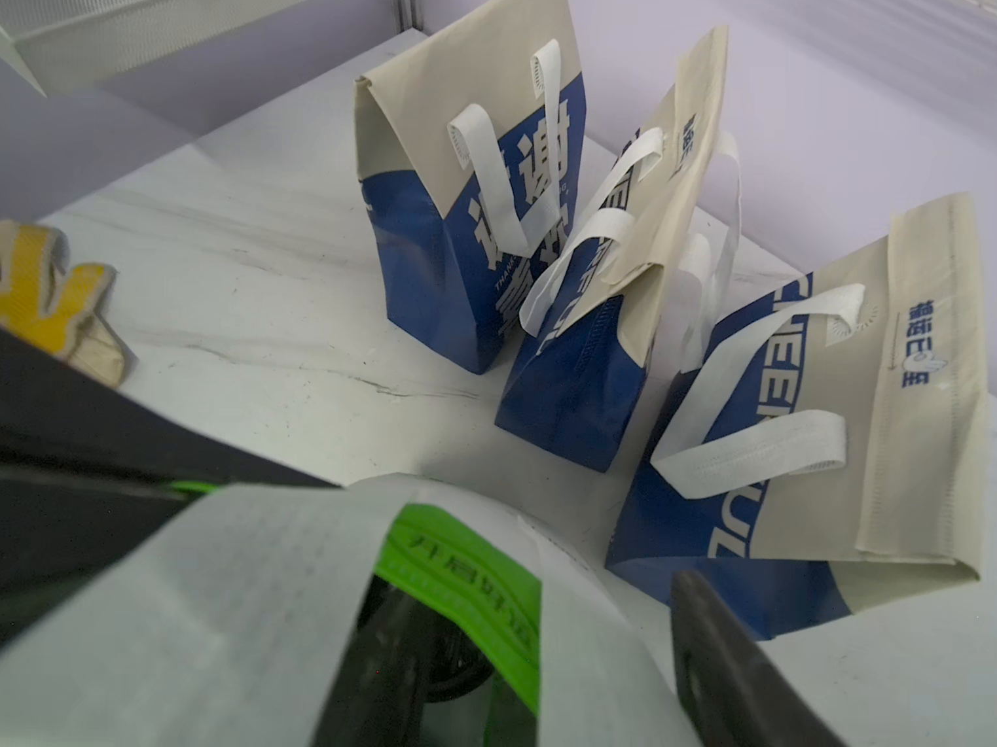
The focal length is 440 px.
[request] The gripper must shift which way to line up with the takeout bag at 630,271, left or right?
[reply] Right for the takeout bag at 630,271.
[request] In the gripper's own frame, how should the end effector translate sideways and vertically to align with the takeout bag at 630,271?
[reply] In the end effector's frame, pointing the fingers straight at the takeout bag at 630,271 calls for a shift of 3.4 cm to the right and 3.0 cm up.
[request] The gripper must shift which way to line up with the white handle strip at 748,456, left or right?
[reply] Right for the white handle strip at 748,456.
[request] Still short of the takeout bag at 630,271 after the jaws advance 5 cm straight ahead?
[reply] yes
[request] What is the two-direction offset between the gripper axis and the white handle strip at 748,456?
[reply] The gripper should go 10.0 cm to the right and 5.8 cm down.
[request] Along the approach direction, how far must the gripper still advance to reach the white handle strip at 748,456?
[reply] Roughly 11.3 cm.
